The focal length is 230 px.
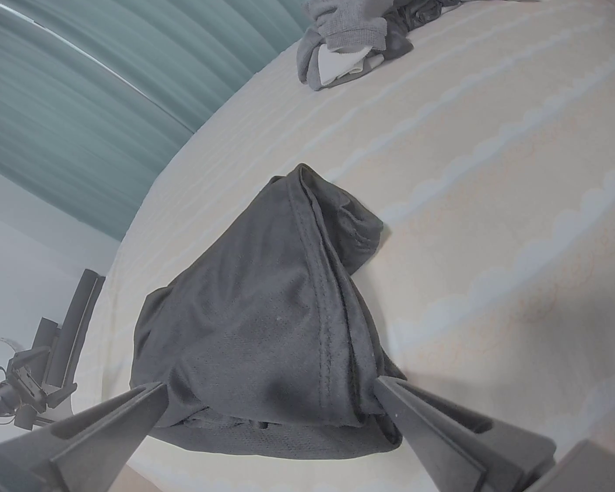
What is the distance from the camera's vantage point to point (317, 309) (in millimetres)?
123

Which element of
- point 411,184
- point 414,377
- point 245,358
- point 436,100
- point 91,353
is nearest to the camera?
point 414,377

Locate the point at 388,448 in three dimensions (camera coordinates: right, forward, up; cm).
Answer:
(4.1, 7.7, -8.7)

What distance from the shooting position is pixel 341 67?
28.7 cm

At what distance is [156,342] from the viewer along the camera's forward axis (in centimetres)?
18.1

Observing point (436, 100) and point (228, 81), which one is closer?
point (436, 100)

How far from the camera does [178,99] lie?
1236 mm

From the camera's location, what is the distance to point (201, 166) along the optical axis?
567mm

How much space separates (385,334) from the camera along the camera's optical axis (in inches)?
4.59

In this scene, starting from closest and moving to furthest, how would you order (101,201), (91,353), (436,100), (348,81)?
1. (436,100)
2. (348,81)
3. (91,353)
4. (101,201)

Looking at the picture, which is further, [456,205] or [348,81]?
[348,81]

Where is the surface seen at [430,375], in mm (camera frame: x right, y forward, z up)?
(60, 93, -58)

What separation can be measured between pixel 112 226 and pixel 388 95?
8.894ft

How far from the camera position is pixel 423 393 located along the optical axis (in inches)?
2.73

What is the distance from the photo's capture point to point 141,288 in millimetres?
389

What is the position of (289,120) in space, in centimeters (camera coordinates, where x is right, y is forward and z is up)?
(-2.3, 34.7, 20.3)

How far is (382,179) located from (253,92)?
0.764 meters

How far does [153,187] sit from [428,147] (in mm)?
1425

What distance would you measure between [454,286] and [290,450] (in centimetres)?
12.3

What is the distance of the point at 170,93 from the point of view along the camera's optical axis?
1193 millimetres

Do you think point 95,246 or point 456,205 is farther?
point 95,246

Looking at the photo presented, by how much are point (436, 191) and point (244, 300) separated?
0.149 meters

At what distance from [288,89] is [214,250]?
0.436 metres
